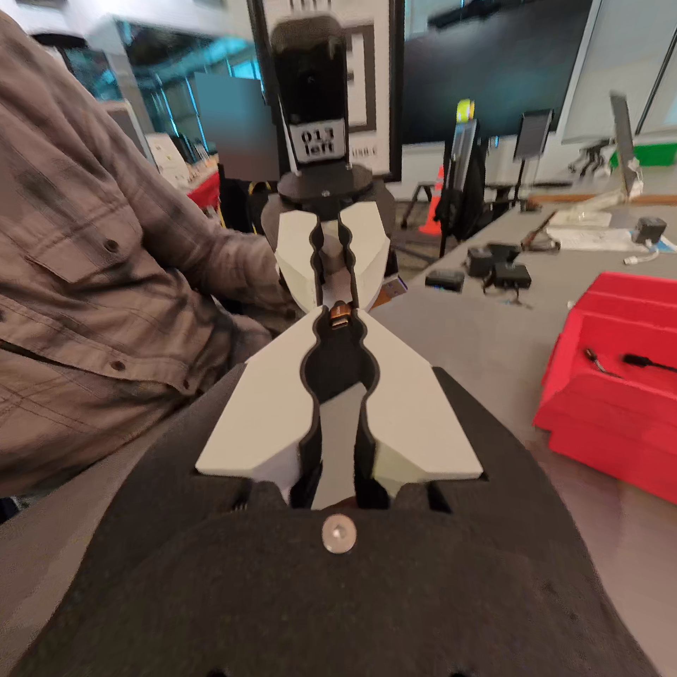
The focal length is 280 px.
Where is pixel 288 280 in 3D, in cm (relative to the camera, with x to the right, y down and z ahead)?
(-2.9, -3.4, 16.6)

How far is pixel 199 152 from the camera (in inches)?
113.35

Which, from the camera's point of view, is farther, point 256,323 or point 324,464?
point 256,323

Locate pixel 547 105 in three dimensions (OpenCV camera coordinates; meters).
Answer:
(1.827, -2.030, 2.480)

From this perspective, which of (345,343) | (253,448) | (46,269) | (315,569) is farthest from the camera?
(345,343)

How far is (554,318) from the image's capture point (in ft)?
1.432

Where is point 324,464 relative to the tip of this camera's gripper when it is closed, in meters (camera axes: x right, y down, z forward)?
(-0.013, 0.135, 0.118)

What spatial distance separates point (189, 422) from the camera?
74 millimetres

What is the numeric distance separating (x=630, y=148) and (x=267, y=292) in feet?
4.252

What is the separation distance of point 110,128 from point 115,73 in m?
5.119

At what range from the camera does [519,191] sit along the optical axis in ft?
12.266

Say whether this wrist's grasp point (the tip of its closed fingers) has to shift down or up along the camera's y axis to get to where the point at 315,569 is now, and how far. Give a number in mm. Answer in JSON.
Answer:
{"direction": "down", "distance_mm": 52}

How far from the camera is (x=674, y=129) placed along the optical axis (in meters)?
3.031

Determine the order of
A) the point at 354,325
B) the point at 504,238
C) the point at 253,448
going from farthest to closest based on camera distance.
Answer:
the point at 504,238 > the point at 354,325 > the point at 253,448

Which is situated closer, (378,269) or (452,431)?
(452,431)

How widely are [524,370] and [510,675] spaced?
0.375m

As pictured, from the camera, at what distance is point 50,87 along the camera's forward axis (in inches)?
10.38

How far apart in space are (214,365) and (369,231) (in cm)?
31.4

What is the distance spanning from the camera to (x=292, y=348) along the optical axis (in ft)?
0.334

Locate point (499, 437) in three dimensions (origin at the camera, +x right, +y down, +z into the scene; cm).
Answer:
(4.0, 2.5, 7.2)

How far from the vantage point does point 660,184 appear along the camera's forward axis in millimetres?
1260

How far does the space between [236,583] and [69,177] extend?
0.369 m

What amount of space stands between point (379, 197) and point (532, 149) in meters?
2.924

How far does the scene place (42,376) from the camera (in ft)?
0.783

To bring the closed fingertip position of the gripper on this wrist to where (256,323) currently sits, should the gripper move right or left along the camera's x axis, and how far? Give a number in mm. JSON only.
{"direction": "left", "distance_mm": 161}

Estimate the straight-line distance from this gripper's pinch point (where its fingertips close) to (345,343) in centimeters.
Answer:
24.8

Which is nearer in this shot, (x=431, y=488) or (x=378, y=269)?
(x=431, y=488)
